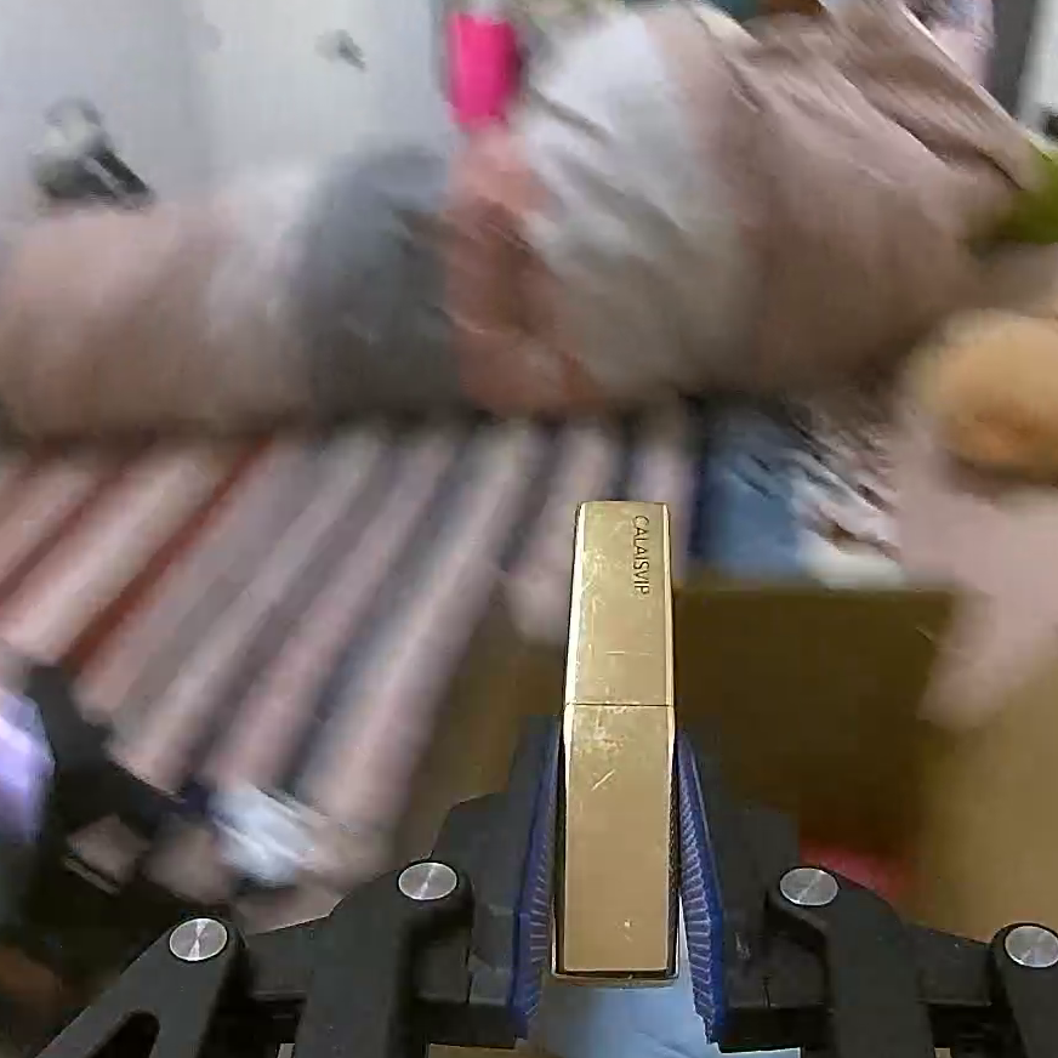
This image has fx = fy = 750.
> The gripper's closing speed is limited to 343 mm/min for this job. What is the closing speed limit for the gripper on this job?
The gripper's closing speed is limited to 343 mm/min.
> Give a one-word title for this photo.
Grasp
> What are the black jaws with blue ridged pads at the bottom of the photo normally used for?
Gripping and holding objects
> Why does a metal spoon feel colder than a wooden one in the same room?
Metal conducts heat away from your hand faster than wood does.
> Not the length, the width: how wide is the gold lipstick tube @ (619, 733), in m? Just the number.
0.018
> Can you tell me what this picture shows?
A black gripper with blue pads holds a shiny gold case upright, while striped fabric and other items behind it are blurred.
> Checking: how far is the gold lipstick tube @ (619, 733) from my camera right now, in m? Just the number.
0.119
